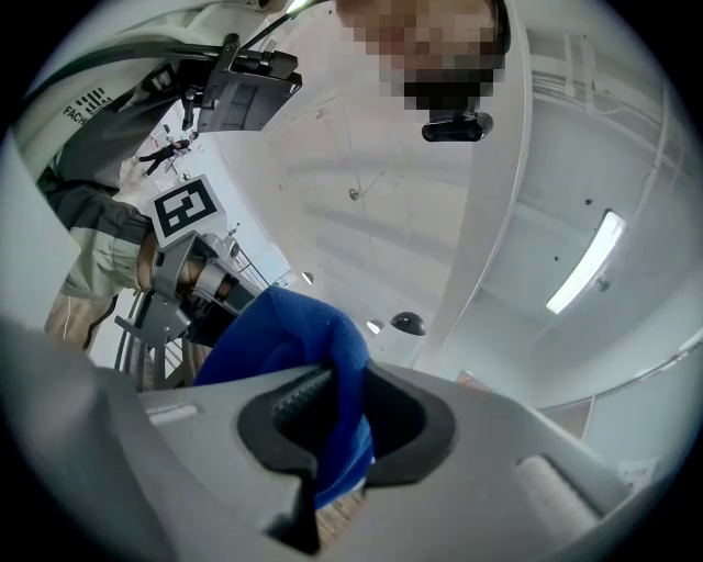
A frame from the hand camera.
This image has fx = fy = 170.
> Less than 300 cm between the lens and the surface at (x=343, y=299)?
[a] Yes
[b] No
b
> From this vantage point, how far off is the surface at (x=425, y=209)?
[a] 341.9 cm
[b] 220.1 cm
b
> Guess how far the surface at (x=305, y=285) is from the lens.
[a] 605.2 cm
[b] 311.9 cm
a
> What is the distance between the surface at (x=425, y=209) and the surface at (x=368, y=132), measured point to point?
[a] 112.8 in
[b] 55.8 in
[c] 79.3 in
b
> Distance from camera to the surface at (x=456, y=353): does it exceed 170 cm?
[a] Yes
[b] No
a
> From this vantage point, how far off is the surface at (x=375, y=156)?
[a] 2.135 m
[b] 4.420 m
a
